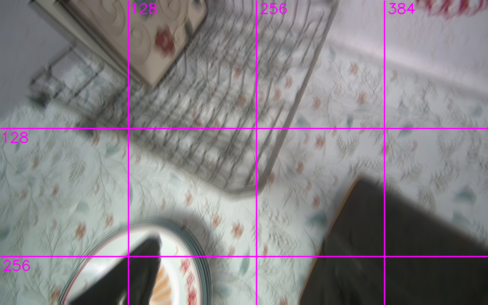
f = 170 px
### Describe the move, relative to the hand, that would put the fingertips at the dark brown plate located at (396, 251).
Right by 20.3 centimeters, down by 12.5 centimeters, forward by 7.9 centimeters

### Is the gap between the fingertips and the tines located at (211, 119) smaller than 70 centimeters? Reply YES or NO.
YES

